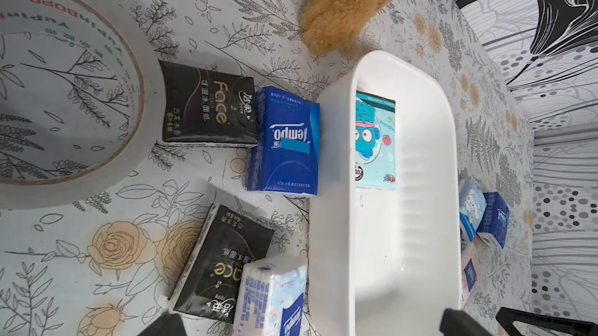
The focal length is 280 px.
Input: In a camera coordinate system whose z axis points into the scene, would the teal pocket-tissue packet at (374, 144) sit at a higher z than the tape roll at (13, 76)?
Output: yes
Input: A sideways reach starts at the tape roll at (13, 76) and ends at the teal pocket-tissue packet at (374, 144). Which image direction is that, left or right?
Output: right
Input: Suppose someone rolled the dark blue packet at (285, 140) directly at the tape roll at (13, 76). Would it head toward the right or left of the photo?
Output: left
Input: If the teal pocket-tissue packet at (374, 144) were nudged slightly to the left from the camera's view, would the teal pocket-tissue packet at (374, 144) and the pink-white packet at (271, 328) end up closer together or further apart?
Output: closer together
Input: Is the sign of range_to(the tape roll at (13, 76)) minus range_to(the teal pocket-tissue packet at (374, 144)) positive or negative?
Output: negative
